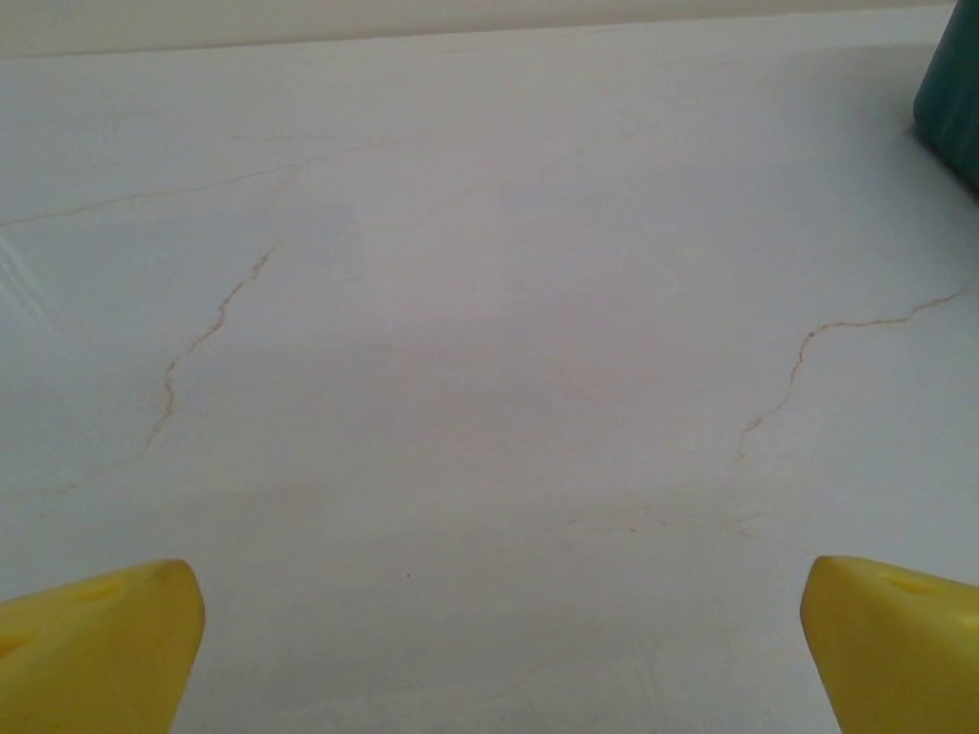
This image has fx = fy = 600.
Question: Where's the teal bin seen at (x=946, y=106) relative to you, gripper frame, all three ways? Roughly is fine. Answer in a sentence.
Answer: The three-part move needed to put the fingertips on the teal bin is 21 cm right, 6 cm up and 23 cm forward.

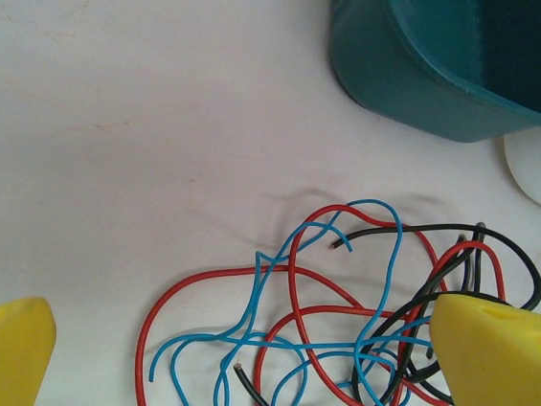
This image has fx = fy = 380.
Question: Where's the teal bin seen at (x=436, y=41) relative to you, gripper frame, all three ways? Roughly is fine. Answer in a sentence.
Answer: The three-part move needed to put the fingertips on the teal bin is 15 cm right, 4 cm up and 23 cm forward.

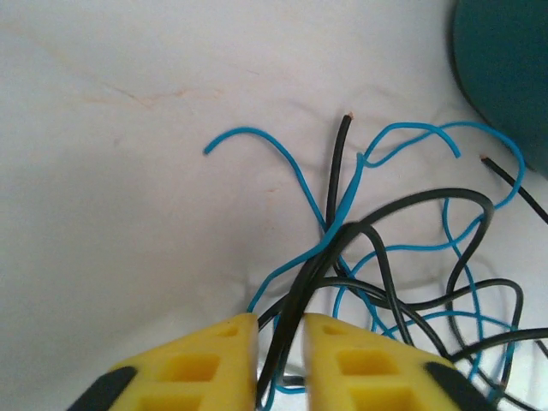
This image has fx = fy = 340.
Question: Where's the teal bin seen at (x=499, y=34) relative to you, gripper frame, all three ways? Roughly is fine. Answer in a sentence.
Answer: The three-part move needed to put the fingertips on the teal bin is 9 cm right, 8 cm up and 8 cm forward.

